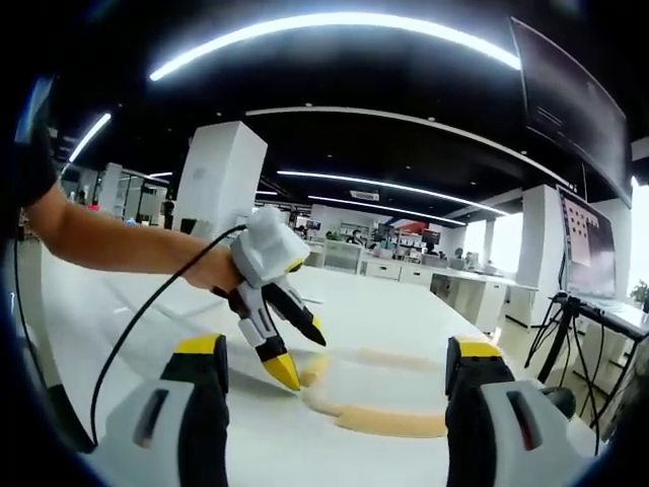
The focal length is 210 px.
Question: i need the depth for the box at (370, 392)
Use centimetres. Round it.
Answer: 22 centimetres

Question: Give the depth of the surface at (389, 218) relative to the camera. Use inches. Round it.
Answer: 197 inches

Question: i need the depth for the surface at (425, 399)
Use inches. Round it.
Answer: 8 inches

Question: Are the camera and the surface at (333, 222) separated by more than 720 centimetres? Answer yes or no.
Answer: no

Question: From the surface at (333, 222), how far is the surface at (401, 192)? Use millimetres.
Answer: 1833 millimetres

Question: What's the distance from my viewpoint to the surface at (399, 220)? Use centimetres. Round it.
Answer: 499 centimetres

